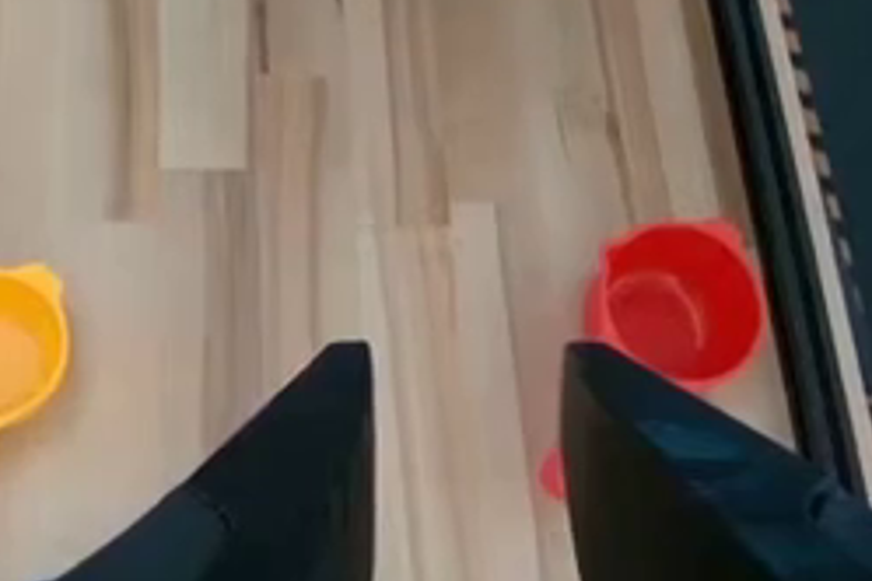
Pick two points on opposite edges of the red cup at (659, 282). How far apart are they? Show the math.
Actual size ≈ 7.9 cm
Endpoints: (602, 252), (758, 333)
Size in pixels = sqrt((758 - 602)^2 + (333 - 252)^2) = 176 px
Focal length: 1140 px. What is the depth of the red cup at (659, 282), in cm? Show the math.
Distance = focal length * actual size / size in pixels = 1140 * 7.9 / 176 = 51.2 cm
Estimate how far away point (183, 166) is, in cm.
54.3
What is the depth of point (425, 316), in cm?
53.2
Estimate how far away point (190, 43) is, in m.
0.568
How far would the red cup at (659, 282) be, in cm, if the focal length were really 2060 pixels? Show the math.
Distance = focal length * actual size / size in pixels = 2060 * 7.9 / 176 = 92.5 cm
